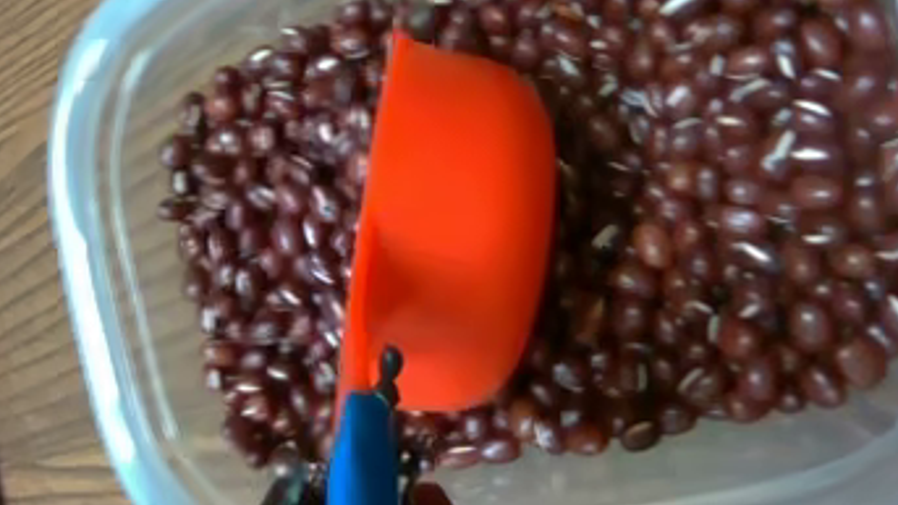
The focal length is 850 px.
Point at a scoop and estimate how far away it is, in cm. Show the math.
Position in the image: (459, 192)
Edges: (429, 409), (479, 59)
Apparent span = √((479 - 429)² + (409 - 59)²) = 354 px
Real span ≈ 5.7 cm
Distance from the camera = focal length · real span / apparent span = 850 · 5.7 / 354 = 13.7 cm
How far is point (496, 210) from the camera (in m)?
0.13
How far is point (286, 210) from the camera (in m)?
0.17
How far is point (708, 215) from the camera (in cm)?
13.6
